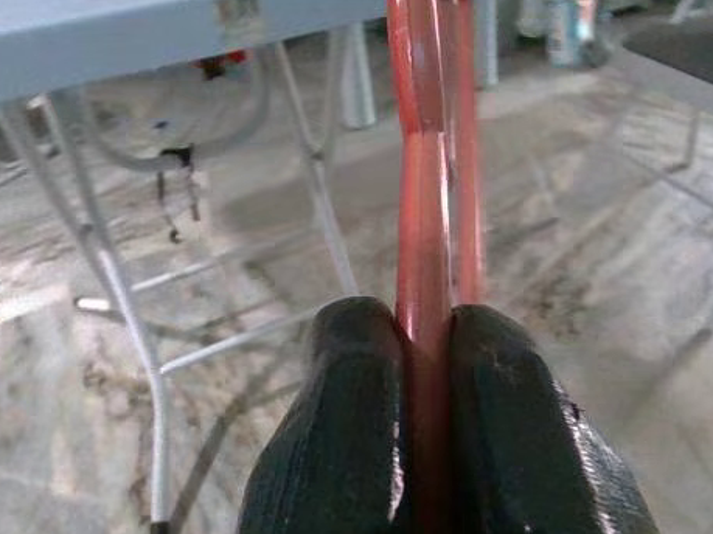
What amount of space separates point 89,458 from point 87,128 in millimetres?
517

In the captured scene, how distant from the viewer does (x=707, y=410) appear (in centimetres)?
96.8

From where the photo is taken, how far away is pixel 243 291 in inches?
50.36

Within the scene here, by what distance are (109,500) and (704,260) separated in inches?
45.46

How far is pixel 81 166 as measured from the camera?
864mm

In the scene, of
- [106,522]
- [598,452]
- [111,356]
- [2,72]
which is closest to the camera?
[598,452]

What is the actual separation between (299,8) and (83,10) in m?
0.141

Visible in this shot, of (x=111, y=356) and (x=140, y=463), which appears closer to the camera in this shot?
(x=140, y=463)

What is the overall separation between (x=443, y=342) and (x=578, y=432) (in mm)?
25

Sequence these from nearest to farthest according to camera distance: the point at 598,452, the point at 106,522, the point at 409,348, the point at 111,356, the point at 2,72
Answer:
the point at 598,452
the point at 409,348
the point at 2,72
the point at 106,522
the point at 111,356

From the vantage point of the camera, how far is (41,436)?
105.5cm

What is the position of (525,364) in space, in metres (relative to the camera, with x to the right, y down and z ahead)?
(0.020, 0.011, 0.073)

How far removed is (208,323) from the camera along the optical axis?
121.9 cm

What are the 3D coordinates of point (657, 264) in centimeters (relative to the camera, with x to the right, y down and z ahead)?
(59.7, -0.4, 122.8)

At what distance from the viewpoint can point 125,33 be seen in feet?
1.366

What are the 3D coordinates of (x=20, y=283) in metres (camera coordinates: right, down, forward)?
(-0.708, 0.036, 1.364)

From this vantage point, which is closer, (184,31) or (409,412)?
(409,412)

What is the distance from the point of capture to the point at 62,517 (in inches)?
37.05

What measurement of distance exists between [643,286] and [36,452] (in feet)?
3.639

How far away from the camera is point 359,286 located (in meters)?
1.258

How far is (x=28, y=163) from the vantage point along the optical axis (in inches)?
28.82

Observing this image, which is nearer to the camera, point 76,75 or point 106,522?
point 76,75

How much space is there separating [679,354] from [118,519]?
937 millimetres
